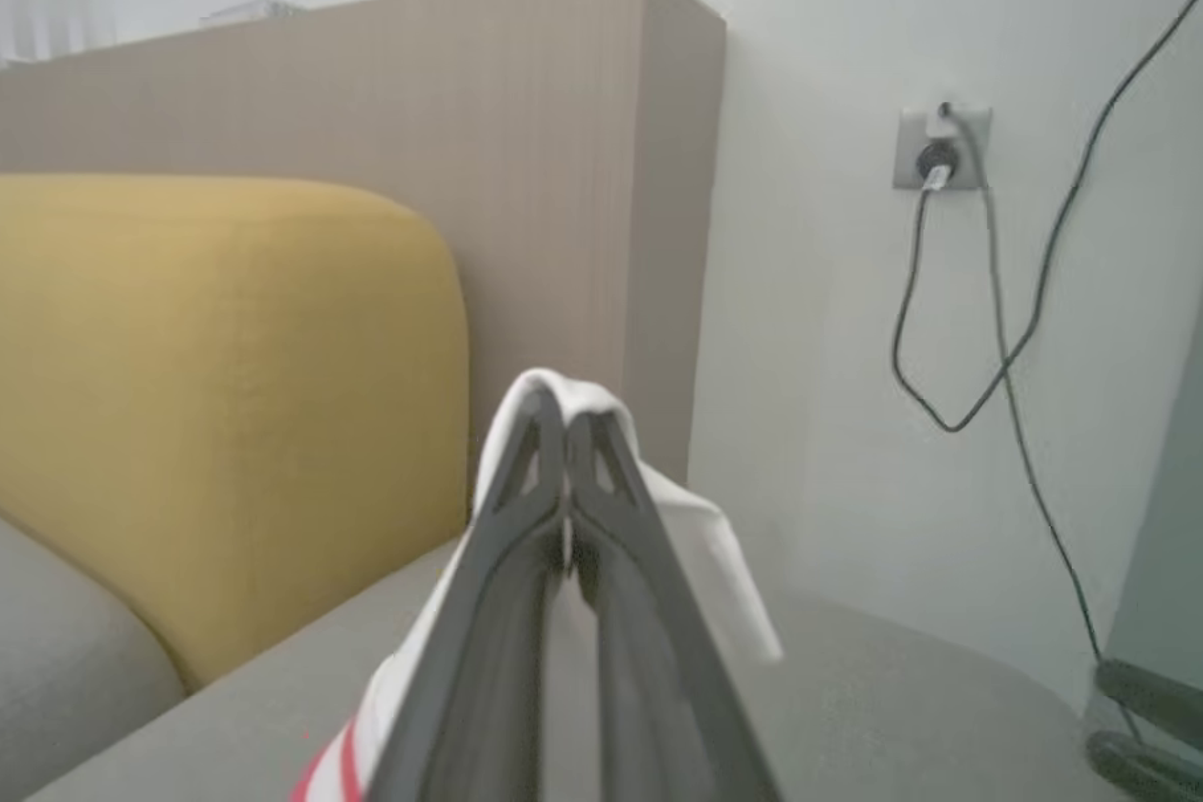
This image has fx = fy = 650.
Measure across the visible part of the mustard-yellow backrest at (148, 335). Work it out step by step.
True size ≈ 40.8 cm
Opposite edges: (148, 178), (148, 622)
Apparent size = 622 - 178 = 444 px
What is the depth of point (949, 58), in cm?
69.1
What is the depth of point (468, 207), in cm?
73.2
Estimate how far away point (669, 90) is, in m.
0.67
